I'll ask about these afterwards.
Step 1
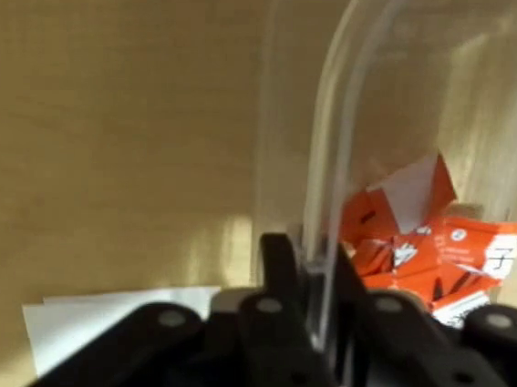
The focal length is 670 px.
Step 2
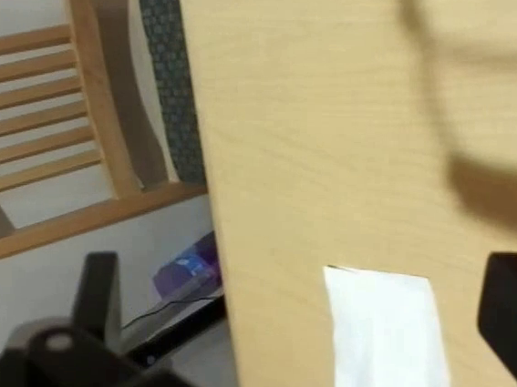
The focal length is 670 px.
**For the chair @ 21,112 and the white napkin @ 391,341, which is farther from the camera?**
The chair

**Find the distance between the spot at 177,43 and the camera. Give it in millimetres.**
1077 millimetres

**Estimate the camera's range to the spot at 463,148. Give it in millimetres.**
439 millimetres

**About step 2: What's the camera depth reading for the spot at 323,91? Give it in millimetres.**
507 millimetres

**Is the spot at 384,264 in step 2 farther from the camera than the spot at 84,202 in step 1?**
Yes

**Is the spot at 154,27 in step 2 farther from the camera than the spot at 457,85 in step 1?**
Yes

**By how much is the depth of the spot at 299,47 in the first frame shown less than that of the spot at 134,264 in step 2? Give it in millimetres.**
1110 millimetres

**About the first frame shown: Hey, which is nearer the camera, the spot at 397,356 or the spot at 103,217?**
The spot at 397,356

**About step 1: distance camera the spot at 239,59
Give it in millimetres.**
251 millimetres

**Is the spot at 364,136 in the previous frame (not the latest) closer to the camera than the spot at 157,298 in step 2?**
Yes

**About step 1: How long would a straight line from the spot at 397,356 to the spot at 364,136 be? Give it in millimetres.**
161 millimetres

